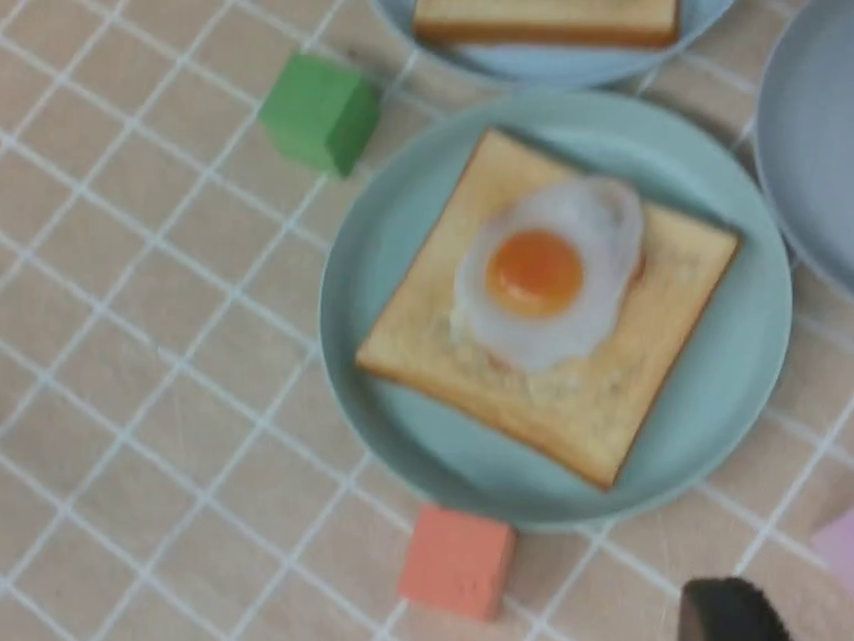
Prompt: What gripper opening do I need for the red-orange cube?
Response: 38 millimetres.

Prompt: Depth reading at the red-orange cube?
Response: 372 millimetres.

